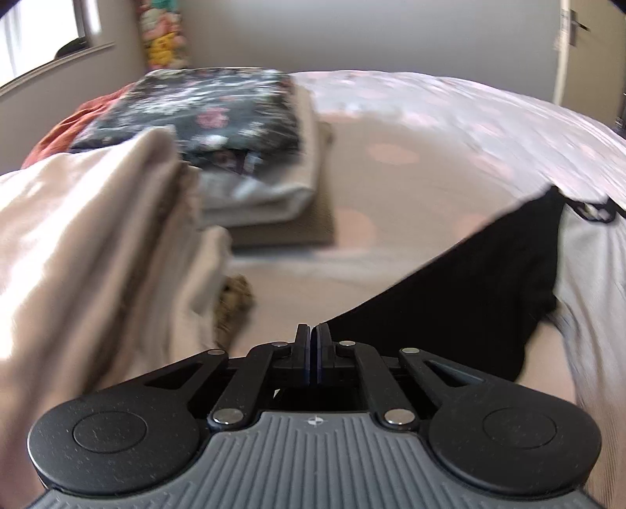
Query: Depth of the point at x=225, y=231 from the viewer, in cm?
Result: That's 20.5 cm.
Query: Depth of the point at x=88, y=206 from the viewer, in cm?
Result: That's 9.7 cm.
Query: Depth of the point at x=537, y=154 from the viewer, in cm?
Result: That's 39.3 cm.
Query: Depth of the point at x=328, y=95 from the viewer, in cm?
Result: That's 61.6 cm.
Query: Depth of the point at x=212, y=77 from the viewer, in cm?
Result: That's 31.7 cm.
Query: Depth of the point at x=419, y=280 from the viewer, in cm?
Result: That's 20.6 cm.
